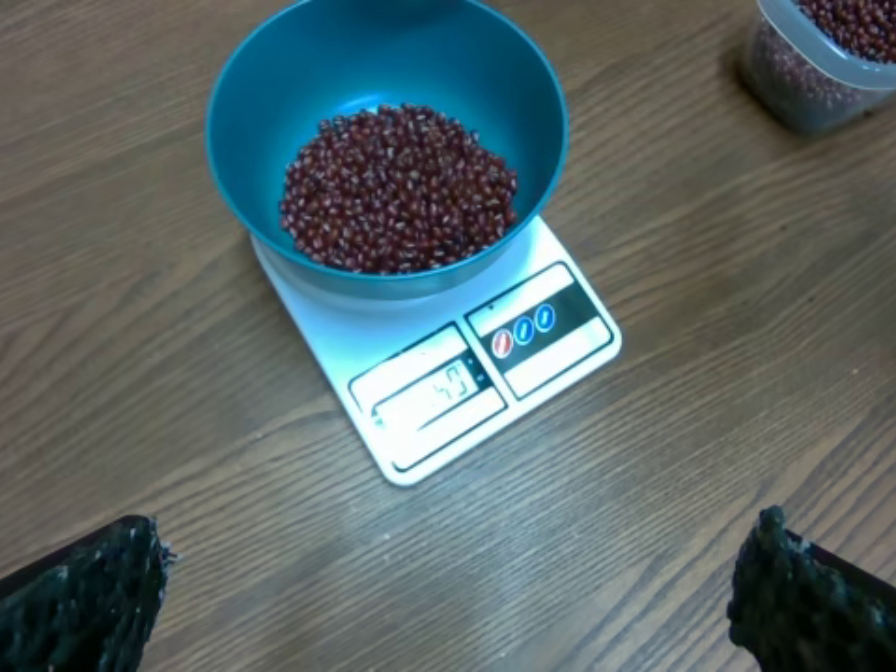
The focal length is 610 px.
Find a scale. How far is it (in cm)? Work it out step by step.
Location: (443, 363)
Edges: (323, 369), (553, 236)
Size in the image = √((553 - 323)² + (369 - 236)²) = 266 px
True size ≈ 15.1 cm
Depth = focal length · true size / size in the image = 610 · 15.1 / 266 = 34.6 cm
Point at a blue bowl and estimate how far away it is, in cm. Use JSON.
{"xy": [342, 55], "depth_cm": 33.2}
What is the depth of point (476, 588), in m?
0.31
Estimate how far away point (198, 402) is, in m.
0.33
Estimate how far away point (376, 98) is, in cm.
35.4
